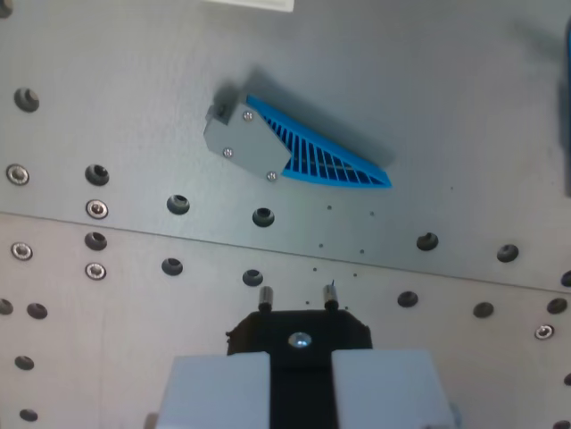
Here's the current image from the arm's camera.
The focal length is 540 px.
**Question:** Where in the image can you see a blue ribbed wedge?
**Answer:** (299, 152)

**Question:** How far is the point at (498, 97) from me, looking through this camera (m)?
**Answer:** 0.399m

